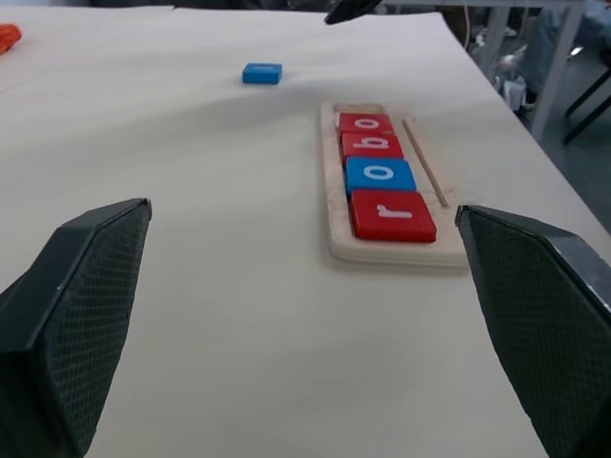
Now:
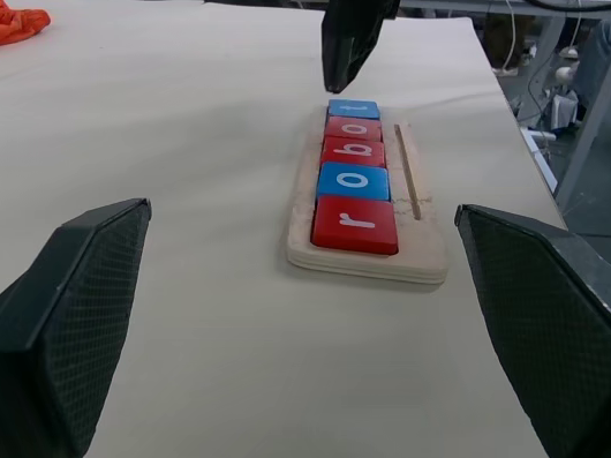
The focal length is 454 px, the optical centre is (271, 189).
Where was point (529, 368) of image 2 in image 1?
on the gripper
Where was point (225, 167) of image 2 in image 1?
[245, 172]
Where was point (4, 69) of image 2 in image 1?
out of view
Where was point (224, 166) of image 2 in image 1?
[243, 171]
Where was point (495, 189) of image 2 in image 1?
[499, 174]
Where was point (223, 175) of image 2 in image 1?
[245, 180]
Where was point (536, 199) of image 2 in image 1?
[538, 180]
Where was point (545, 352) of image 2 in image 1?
on the gripper
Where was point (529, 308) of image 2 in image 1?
on the gripper
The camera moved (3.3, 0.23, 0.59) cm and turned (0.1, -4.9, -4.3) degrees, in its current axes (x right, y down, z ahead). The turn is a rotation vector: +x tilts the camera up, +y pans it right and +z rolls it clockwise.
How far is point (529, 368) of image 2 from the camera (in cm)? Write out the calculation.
Same point in image 1: it moves with the camera, so can't triangulate
Depth by eye ≈ 7.4 cm
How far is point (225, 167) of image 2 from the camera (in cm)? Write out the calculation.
Same point in image 1: (245, 172)
Lens distortion: small
With the camera's turn undone = (245, 172) rotated by (-0.1, 4.9, 4.3) degrees = (285, 172)
Disparity in x = 285 - 225 = 60 px
Pixels from centre = 285 - 271 = 14 px
Depth = (focal length · move right - pixels from centre · move ahead) / disparity = (454 · 3.3 - 14 · 0.59) / 60 = (1498.2 - 8.26) / 60 = 1489.94 / 60 = 24.8 cm
